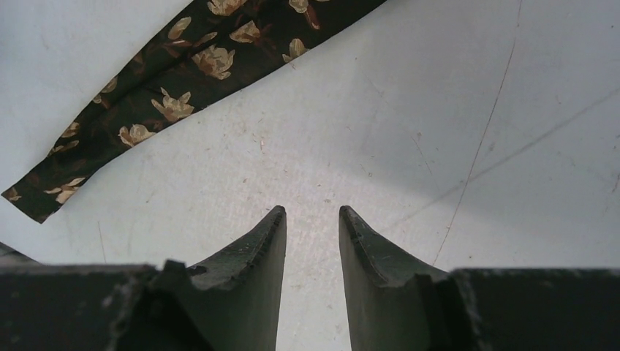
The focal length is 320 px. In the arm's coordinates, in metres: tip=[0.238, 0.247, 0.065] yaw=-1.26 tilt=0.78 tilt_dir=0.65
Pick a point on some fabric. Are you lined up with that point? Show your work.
Fabric: at (231, 39)
Going straight down, the gripper lands at: (339, 189)
Gap right in the image ~ -0.064 m
Gap up in the image ~ 0.094 m
Image right, in the arm's axes = (cos(yaw), sin(yaw)) = (cos(-1.26), sin(-1.26)) = (0.306, -0.952)
Image up, in the arm's axes = (-sin(yaw), cos(yaw)) = (0.952, 0.306)
Move = gap right * image right + gap up * image up = -0.064 * (0.306, -0.952) + 0.094 * (0.952, 0.306) = (0.070, 0.090) m
Target = tip + move = (0.238, 0.247) + (0.070, 0.090) = (0.308, 0.337) m
Length of the move = sqrt(0.070**2 + 0.090**2) = 0.114 m
Lined up (within 0.02 m)? 0.114 >= 0.02, so no
